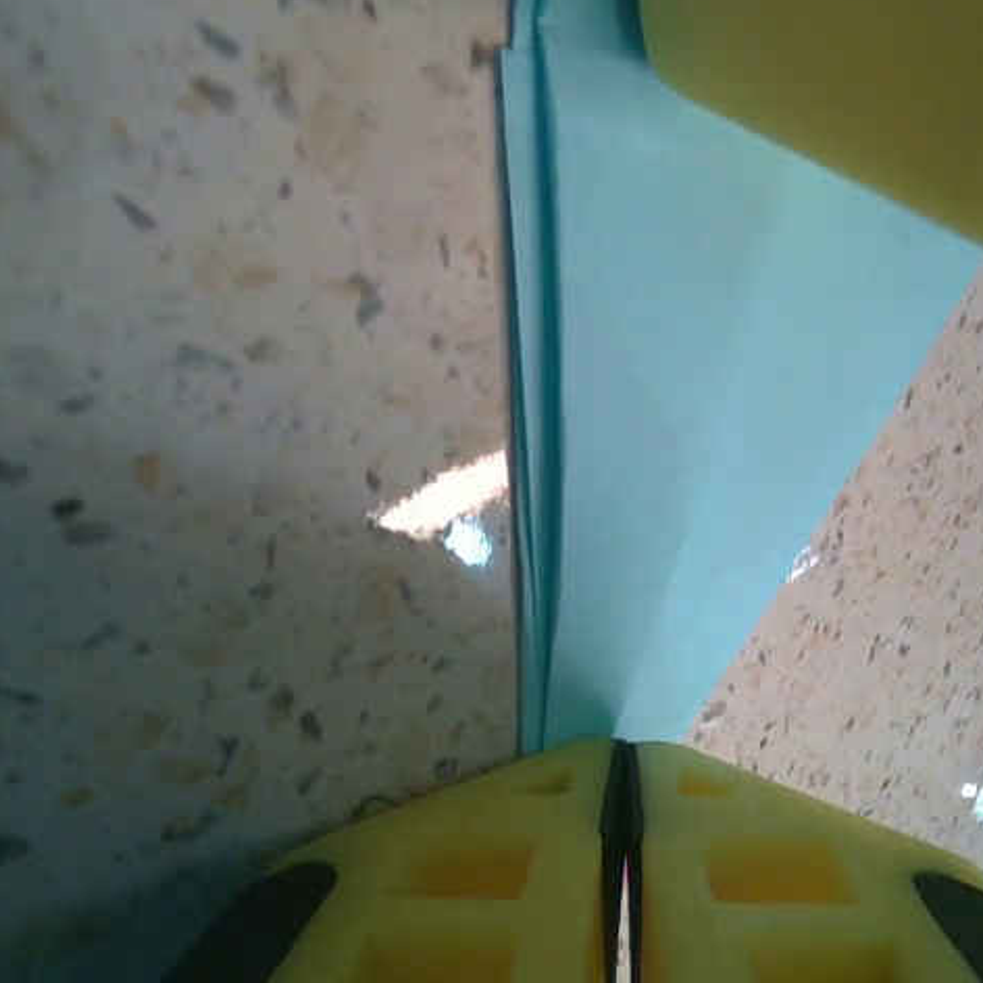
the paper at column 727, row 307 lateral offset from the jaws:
1.1 cm to the right
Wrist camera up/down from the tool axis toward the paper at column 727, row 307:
Up
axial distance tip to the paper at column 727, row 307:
1.9 cm
